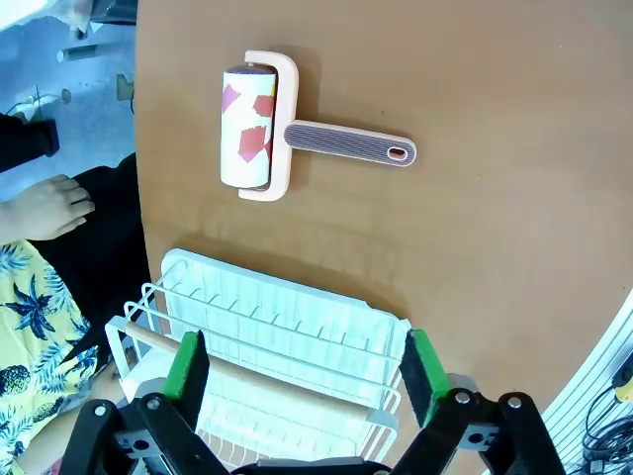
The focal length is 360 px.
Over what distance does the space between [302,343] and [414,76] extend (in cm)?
31.4

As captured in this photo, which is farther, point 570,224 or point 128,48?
point 128,48

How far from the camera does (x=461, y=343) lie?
14.38 inches

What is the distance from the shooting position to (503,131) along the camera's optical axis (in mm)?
256

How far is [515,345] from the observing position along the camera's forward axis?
13.56 inches

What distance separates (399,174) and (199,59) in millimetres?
221

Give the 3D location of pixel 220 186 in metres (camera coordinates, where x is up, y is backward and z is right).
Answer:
(0.062, -0.366, -0.103)

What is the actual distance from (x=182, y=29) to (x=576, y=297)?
0.478m

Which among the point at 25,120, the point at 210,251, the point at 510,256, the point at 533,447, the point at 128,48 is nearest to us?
the point at 533,447

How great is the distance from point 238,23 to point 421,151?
20.2 centimetres

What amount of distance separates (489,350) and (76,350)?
0.600 m

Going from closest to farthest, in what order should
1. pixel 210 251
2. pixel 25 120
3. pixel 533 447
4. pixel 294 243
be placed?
1. pixel 533 447
2. pixel 294 243
3. pixel 210 251
4. pixel 25 120

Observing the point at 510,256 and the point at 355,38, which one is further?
the point at 510,256

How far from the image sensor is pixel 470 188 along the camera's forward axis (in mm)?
288

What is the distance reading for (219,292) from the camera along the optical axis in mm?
419

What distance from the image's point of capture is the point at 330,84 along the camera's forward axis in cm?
28.4

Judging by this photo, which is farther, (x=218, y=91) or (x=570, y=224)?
(x=218, y=91)

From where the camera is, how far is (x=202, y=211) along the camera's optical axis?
1.275 ft

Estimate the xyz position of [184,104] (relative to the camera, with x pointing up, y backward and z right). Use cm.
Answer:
(14.5, -33.2, -13.7)

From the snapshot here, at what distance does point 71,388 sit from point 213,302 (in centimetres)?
32.8

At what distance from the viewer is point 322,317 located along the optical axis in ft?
1.284

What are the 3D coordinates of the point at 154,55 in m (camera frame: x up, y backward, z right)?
(0.199, -0.313, -0.171)

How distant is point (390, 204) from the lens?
31.9cm
